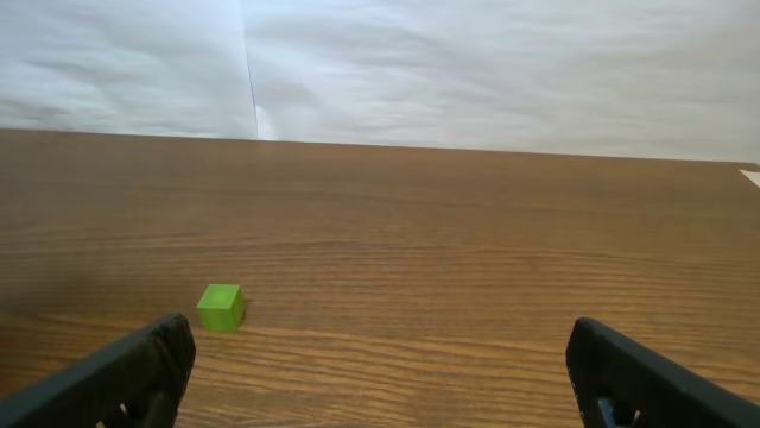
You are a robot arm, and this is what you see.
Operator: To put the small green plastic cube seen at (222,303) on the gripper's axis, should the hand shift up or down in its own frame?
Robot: Go down.
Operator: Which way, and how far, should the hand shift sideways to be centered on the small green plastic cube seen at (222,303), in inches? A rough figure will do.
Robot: It comes to 5 in to the left.
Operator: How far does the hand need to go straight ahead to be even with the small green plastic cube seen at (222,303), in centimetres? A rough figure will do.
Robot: Close to 16 cm.
